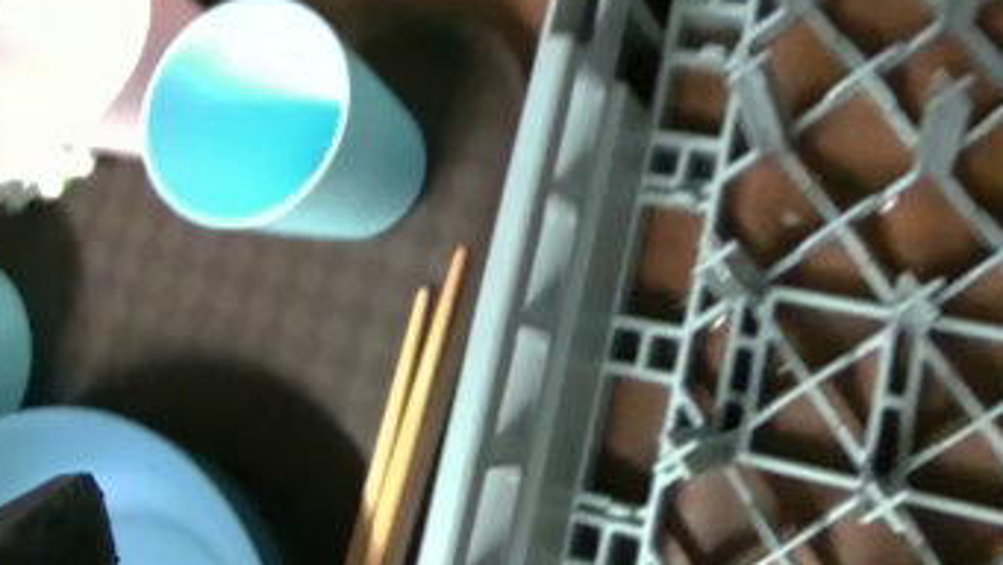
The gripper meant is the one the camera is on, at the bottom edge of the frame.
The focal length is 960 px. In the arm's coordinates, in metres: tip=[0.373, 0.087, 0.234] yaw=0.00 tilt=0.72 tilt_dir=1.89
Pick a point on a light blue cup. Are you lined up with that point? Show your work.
Light blue cup: pixel (283, 145)
Going straight down, the gripper lands at: (790, 478)
Gap right in the image ~ -0.183 m
Gap up in the image ~ 0.118 m
Image right, in the arm's axes = (cos(yaw), sin(yaw)) = (cos(0.00), sin(0.00)) = (1.000, 0.000)
Image up, in the arm's axes = (-sin(yaw), cos(yaw)) = (0.000, 1.000)
Move = gap right * image right + gap up * image up = -0.183 * (1.000, 0.000) + 0.118 * (0.000, 1.000) = (-0.183, 0.118) m
Target = tip + move = (0.373, 0.087) + (-0.183, 0.118) = (0.190, 0.205) m
Length of the move = sqrt((-0.183)**2 + 0.118**2) = 0.218 m
Lined up (within 0.02 m)? 0.218 >= 0.02, so no
